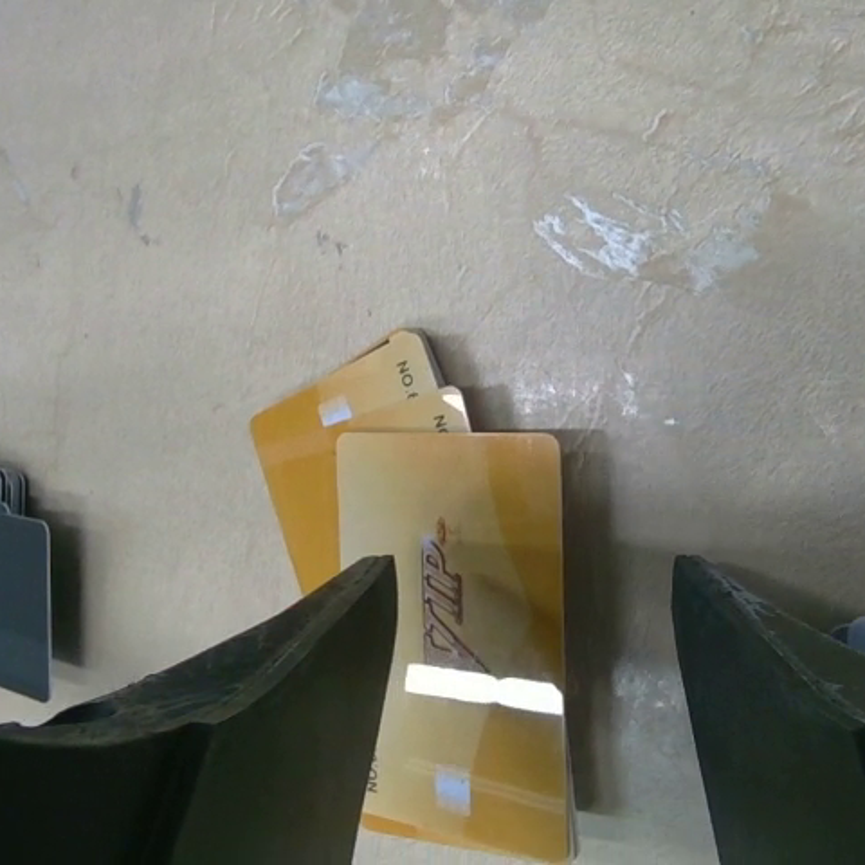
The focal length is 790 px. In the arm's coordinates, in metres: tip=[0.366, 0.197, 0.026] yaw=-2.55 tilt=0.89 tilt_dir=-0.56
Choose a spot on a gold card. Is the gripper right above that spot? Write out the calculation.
Gold card: at (446, 496)
Going straight down, the gripper lands at: (539, 579)
Error right in the image ≈ -0.020 m
Error up in the image ≈ 0.015 m
Image right, in the arm's axes = (cos(yaw), sin(yaw)) = (cos(-2.55), sin(-2.55)) = (-0.830, -0.558)
Image up, in the arm's axes = (-sin(yaw), cos(yaw)) = (0.558, -0.830)
Move = error right * image right + error up * image up = -0.020 * (-0.830, -0.558) + 0.015 * (0.558, -0.830) = (0.025, -0.001) m
Goal = tip + move = (0.366, 0.197) + (0.025, -0.001) = (0.391, 0.196) m
Distance to move = sqrt(0.025^2 + (-0.001)^2) = 0.025 m
Lined up (within 0.02 m)? 0.025 >= 0.02, so no
